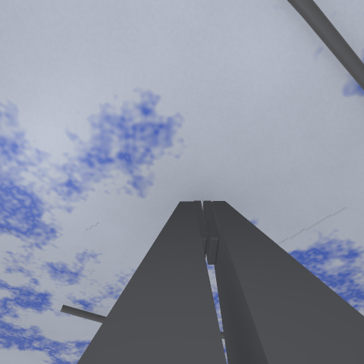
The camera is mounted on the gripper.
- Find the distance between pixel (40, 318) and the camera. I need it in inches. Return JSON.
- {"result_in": 5.0}
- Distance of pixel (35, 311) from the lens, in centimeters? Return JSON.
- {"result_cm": 12.2}
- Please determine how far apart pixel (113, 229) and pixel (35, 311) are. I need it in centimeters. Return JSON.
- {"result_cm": 7.3}
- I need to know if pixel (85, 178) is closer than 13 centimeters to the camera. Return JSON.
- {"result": true}
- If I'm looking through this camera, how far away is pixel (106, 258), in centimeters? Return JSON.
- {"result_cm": 9.9}
